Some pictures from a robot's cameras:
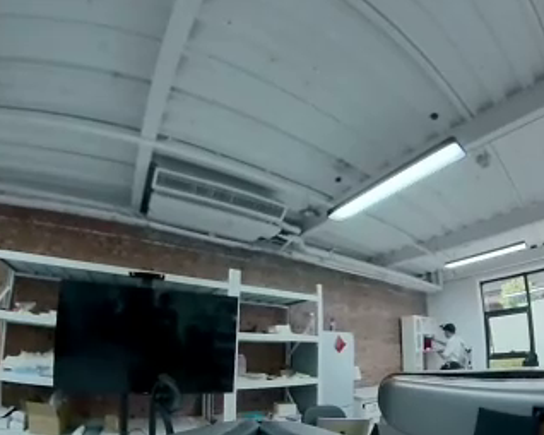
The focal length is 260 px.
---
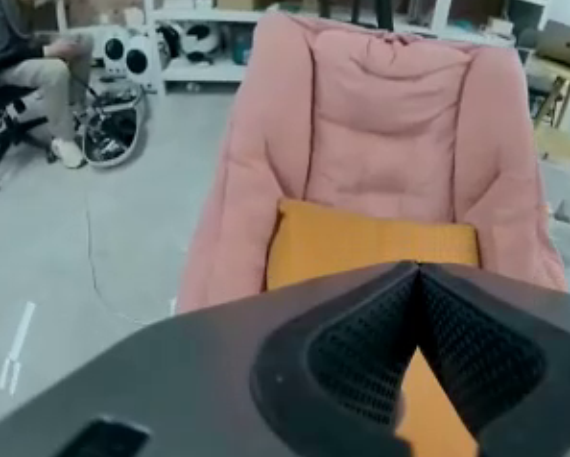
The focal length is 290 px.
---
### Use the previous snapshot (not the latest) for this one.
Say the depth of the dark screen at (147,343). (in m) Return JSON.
{"estimate_m": 1.34}

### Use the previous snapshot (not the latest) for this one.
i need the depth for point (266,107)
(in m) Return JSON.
{"estimate_m": 1.75}

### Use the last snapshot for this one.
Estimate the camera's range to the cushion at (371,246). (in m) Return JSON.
{"estimate_m": 0.48}

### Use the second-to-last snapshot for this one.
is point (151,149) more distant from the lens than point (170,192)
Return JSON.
{"estimate": false}

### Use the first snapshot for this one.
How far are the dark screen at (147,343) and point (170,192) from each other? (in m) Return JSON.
{"estimate_m": 1.23}

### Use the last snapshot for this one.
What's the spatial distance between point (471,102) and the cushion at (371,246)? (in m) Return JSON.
{"estimate_m": 0.39}

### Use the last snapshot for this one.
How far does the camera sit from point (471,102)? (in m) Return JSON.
{"estimate_m": 0.49}

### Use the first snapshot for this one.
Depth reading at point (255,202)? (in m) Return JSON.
{"estimate_m": 2.43}

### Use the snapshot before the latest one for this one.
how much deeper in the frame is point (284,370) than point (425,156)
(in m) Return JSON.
{"estimate_m": 0.58}

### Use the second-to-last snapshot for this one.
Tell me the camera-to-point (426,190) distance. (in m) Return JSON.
{"estimate_m": 2.50}

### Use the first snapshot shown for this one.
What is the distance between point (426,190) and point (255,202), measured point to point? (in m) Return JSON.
{"estimate_m": 1.71}

